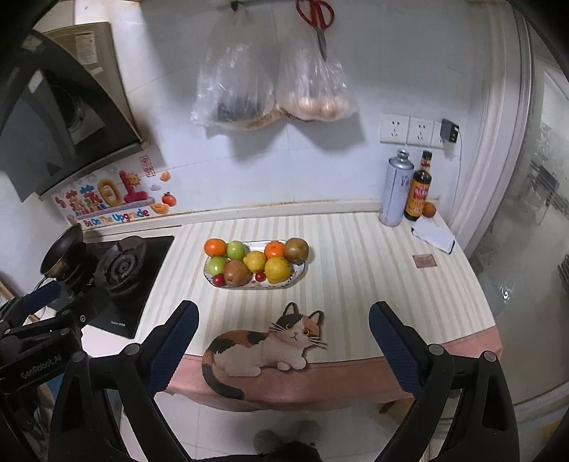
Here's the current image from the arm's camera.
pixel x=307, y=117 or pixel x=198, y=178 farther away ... Pixel x=198, y=178.
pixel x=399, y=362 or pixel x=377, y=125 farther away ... Pixel x=377, y=125.
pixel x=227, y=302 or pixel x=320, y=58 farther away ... Pixel x=227, y=302.
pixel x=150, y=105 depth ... 45.6 centimetres.
